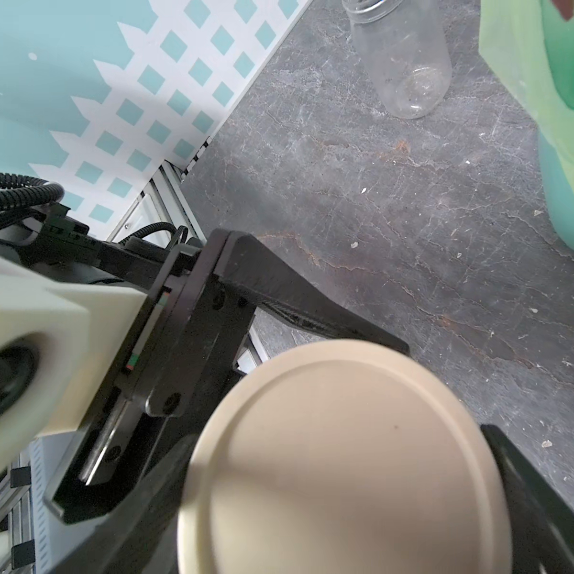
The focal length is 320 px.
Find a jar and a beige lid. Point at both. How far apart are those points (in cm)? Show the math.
Jar: pixel (399, 37), depth ~ 26.5 cm
Beige lid: pixel (345, 475), depth ~ 8.3 cm
Gap in the image plane ~ 23.8 cm
Depth gap = 26.5 - 8.3 = 18.2 cm
Total distance = sqrt(gap in the image plane**2 + depth gap**2) = sqrt(23.8**2 + 18.2**2) = 30.0 cm
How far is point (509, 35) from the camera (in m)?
0.12
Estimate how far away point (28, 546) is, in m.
0.50
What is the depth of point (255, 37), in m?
0.56
